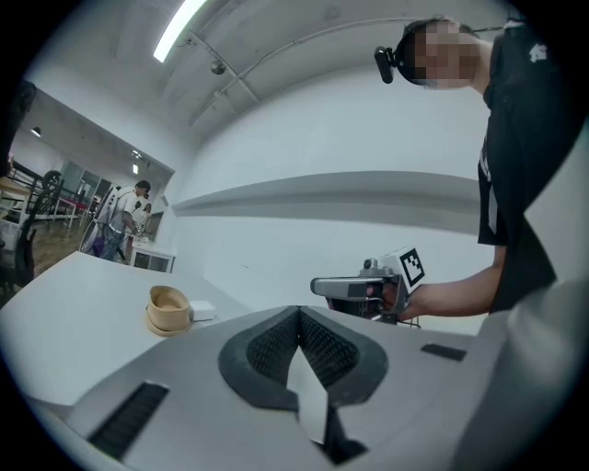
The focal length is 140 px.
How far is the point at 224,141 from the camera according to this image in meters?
1.528

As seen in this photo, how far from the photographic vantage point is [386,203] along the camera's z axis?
0.562 m

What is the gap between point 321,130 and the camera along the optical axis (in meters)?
0.682

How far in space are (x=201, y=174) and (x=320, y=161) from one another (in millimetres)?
1676

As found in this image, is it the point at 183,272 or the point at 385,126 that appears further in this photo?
the point at 183,272

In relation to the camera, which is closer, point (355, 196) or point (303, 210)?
point (355, 196)

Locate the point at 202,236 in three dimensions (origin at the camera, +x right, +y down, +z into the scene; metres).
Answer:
(-0.963, 0.019, 1.289)

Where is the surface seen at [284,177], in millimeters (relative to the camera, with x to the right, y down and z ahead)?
(-51, -301, 686)

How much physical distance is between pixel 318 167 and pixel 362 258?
0.452 metres

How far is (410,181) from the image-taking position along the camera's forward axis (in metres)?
0.440

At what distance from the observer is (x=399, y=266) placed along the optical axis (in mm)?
182

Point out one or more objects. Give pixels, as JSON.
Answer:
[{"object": "grey band", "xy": [349, 190]}]

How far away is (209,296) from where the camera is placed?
29.18 inches

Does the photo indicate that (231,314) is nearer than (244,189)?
Yes

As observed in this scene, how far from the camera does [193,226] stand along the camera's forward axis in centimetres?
148.1

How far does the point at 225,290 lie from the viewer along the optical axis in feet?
2.975

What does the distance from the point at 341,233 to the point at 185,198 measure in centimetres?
199.2

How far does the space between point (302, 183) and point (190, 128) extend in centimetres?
337.4
